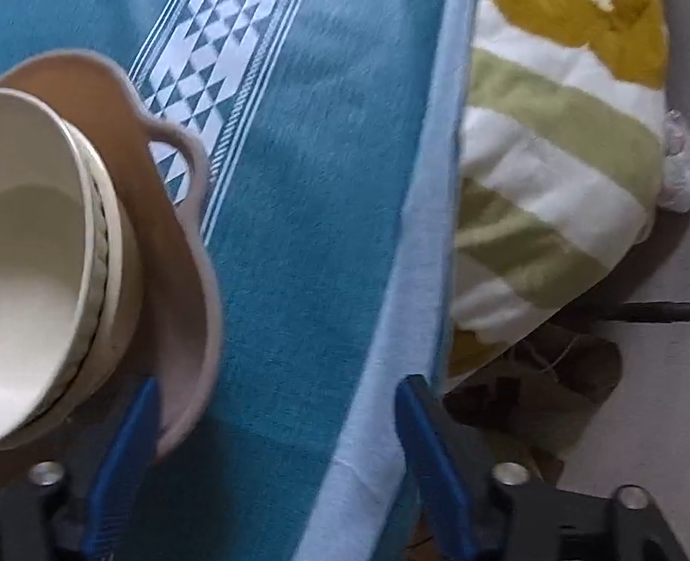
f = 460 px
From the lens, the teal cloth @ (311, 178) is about 18.6 centimeters away.
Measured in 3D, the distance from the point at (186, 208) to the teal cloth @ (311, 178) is 8.0 centimeters.
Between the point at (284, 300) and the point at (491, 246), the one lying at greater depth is the point at (491, 246).
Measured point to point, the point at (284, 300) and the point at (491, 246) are 29.0 centimeters apart.
